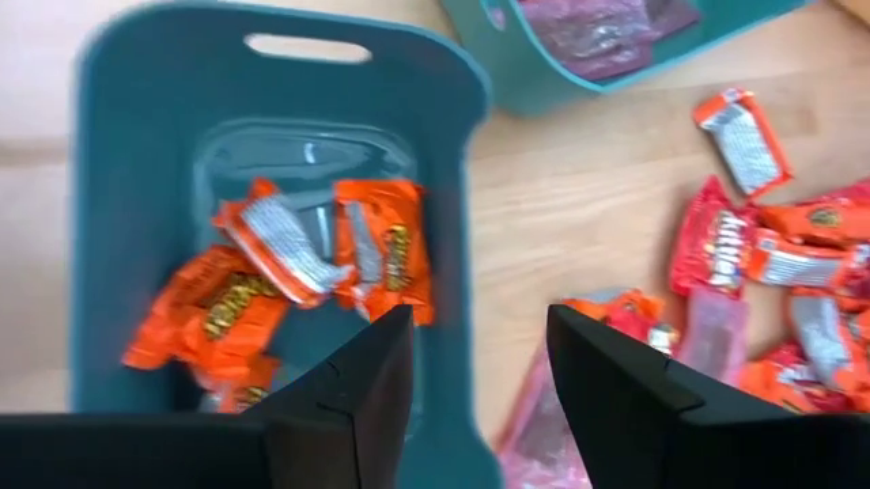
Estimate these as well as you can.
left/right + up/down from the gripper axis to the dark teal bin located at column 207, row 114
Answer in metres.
left by 0.120 m, then up by 0.044 m
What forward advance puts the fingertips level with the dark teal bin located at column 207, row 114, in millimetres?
119 mm
